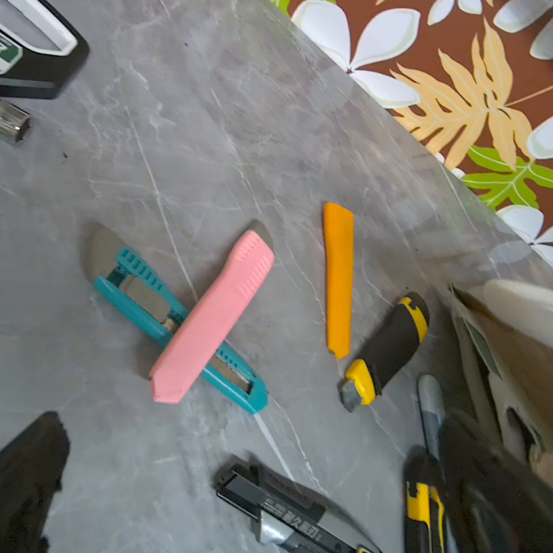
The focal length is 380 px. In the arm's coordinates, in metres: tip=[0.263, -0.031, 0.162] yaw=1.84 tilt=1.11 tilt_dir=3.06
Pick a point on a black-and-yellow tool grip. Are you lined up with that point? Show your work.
Black-and-yellow tool grip: at (393, 345)
Spot straight below the gripper: (88, 446)
Error right in the image ≈ 0.255 m
Error up in the image ≈ 0.079 m
Image right, in the arm's axes = (cos(yaw), sin(yaw)) = (cos(1.84), sin(1.84)) = (-0.266, 0.964)
Image up, in the arm's axes = (-sin(yaw), cos(yaw)) = (-0.964, -0.266)
Move = error right * image right + error up * image up = 0.255 * (-0.266, 0.964) + 0.079 * (-0.964, -0.266) = (-0.144, 0.225) m
Goal = tip + move = (0.263, -0.031) + (-0.144, 0.225) = (0.119, 0.194) m
Length of the move = sqrt((-0.144)^2 + 0.225^2) = 0.267 m
Lined up (within 0.02 m)? 0.267 >= 0.02, so no
